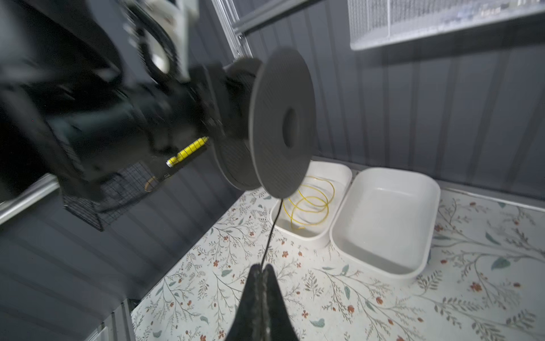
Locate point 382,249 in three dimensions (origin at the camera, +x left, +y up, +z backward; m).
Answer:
(-0.256, -0.166, -0.409)

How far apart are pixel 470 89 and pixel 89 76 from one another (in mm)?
556

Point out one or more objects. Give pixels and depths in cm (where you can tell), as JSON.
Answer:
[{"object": "spool", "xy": [283, 124], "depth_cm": 26.6}, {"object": "cord", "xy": [272, 227]}]

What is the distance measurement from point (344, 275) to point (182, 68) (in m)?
0.449

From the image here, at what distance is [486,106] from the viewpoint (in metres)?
0.354

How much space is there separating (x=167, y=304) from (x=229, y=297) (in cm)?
19.0

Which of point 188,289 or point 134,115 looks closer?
point 134,115

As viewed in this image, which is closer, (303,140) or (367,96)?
(303,140)

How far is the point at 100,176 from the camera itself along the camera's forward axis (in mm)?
135

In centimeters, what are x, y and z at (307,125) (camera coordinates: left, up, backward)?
(-7.5, 6.4, -32.2)

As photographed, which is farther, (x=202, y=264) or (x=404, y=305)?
(x=202, y=264)

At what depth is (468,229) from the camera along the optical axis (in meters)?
0.376

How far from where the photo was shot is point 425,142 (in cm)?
46.3

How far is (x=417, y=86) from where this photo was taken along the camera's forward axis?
16.06 inches

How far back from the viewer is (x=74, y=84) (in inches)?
4.58

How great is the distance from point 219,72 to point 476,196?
57.5cm

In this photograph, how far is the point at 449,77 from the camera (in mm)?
365

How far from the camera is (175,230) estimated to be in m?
0.645
